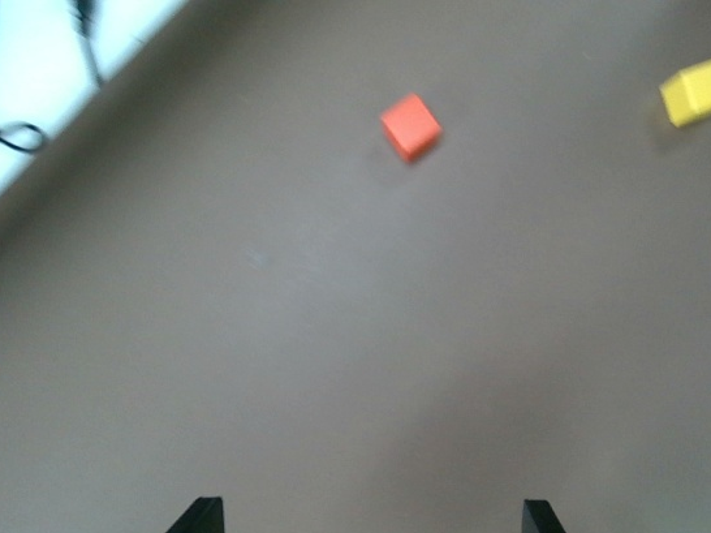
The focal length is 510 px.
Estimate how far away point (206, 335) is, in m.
0.63
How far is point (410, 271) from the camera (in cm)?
63.6
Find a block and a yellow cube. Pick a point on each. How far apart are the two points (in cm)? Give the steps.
Block: at (410, 127), depth ≈ 58.6 cm
Yellow cube: at (699, 90), depth ≈ 58.2 cm
Difference in the image plane ≈ 33.9 cm
Depth difference = 58.6 − 58.2 = 0.4 cm
Distance = √(difference in the image plane² + depth difference²) = √(33.9² + 0.4²) = 33.9 cm
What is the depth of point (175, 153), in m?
0.62
